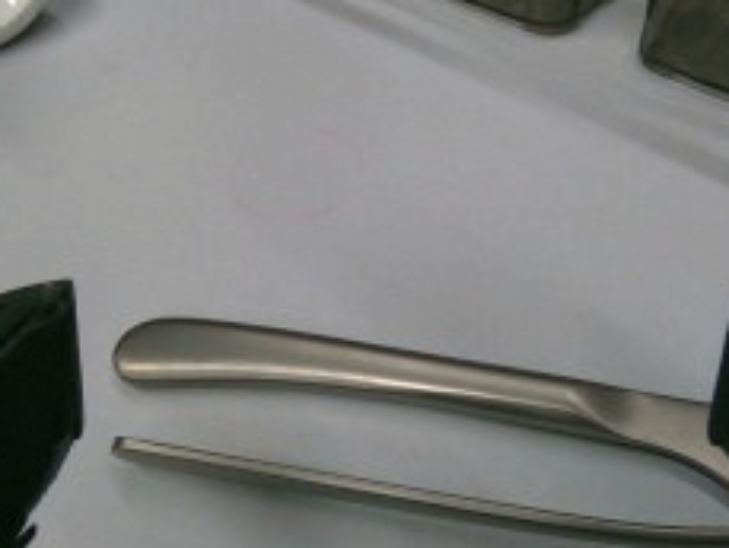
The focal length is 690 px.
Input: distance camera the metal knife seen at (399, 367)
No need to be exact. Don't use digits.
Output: one hundred fifty-seven millimetres
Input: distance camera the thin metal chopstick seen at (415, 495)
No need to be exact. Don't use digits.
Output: one hundred thirty-nine millimetres
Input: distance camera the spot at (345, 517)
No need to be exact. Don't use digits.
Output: one hundred forty millimetres
